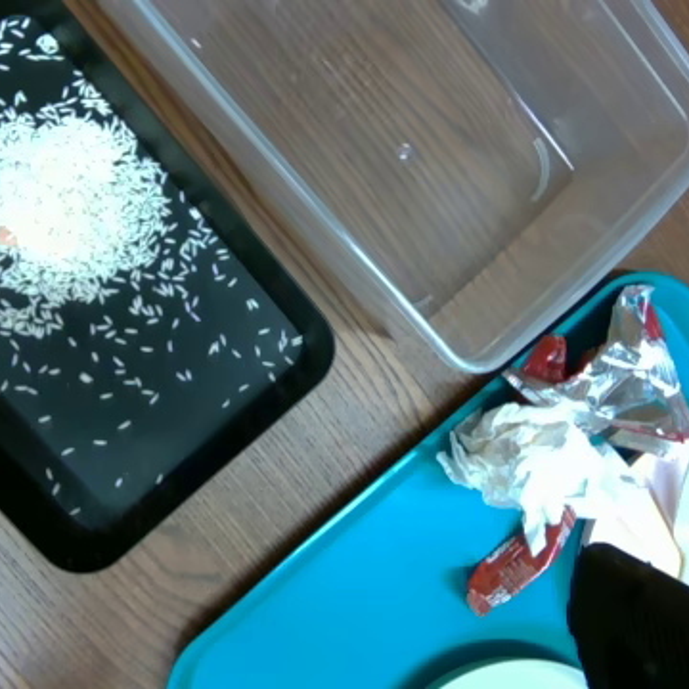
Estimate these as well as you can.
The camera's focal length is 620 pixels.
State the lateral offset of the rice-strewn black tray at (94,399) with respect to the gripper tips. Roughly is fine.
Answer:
4 in to the left.
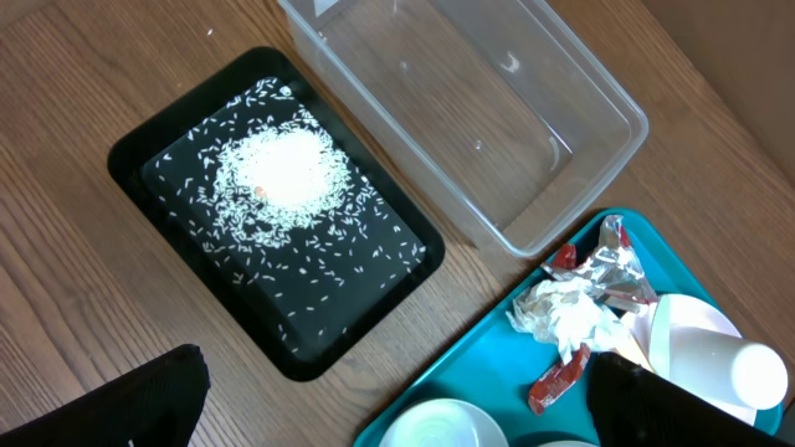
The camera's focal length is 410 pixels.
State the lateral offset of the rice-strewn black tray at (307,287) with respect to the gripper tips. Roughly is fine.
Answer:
3 in to the left.
